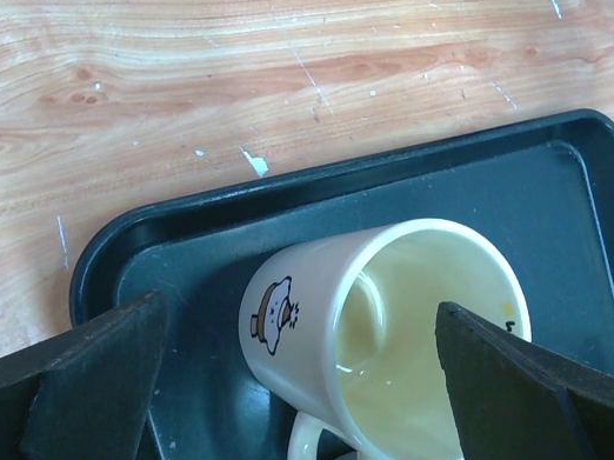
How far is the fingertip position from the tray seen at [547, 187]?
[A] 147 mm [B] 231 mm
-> B
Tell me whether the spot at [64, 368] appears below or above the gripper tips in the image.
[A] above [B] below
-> B
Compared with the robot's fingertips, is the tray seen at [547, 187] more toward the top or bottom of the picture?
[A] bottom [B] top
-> B
